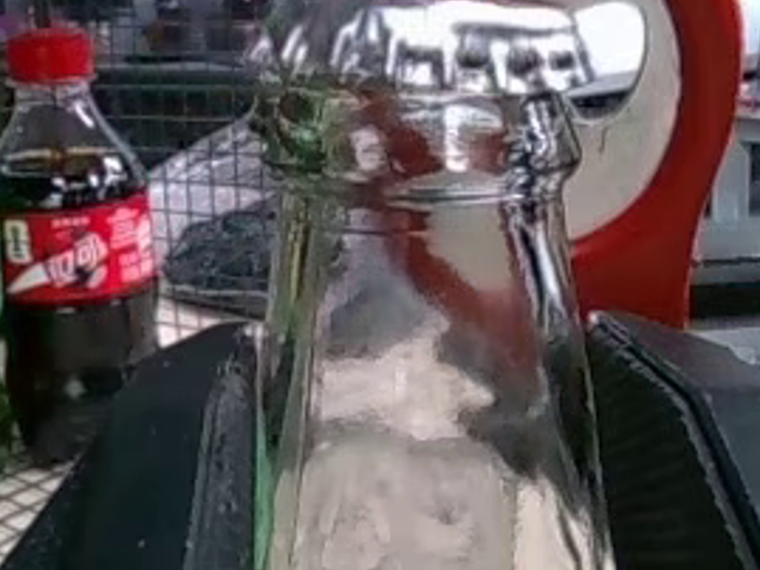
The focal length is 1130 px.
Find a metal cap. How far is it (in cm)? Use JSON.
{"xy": [331, 35], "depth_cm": 8.8}
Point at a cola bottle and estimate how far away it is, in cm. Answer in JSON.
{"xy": [80, 269], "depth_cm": 42.6}
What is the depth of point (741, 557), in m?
0.07
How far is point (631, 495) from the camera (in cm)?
8.8
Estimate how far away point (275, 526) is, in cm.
9.5
